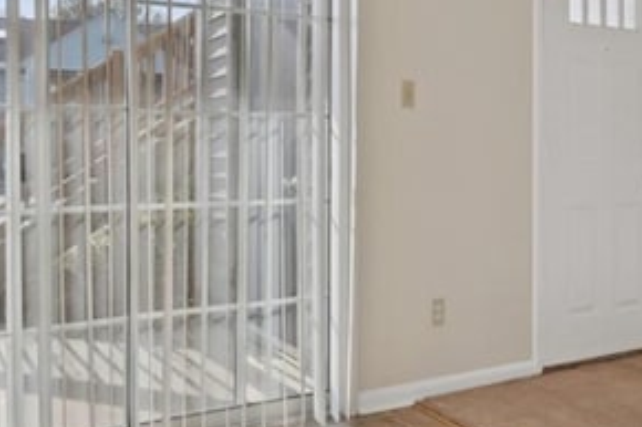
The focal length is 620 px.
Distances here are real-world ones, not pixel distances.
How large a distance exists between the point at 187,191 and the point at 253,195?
0.90 feet

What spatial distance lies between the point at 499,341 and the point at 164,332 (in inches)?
68.4

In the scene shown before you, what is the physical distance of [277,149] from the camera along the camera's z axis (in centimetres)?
244

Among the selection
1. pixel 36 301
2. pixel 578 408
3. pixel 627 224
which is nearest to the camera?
pixel 36 301

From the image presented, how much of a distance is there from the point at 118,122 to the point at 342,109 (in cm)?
93

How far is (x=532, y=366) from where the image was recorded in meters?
3.38

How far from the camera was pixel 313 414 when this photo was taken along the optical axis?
2.71m

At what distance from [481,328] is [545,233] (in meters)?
0.61

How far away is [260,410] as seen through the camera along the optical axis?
2.57m

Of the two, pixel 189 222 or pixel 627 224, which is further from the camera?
pixel 627 224

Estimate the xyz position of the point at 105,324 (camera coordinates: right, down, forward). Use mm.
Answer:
(-766, 384, 2149)

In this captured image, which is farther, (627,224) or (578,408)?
(627,224)

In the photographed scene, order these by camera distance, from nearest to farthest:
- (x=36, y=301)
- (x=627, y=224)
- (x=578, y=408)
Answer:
(x=36, y=301), (x=578, y=408), (x=627, y=224)

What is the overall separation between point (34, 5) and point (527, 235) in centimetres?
252

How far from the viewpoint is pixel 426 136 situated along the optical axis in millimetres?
2915

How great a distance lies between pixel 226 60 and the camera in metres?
2.28

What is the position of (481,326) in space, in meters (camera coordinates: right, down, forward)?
(0.73, 0.52, 3.19)

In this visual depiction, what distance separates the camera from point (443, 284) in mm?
3045

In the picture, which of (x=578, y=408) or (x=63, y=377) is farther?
(x=578, y=408)

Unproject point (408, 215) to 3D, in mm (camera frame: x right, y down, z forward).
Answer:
(366, -4, 2895)

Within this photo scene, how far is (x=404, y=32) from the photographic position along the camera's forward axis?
2.79 m

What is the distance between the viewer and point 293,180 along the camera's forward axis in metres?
2.50

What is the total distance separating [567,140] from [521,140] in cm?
35
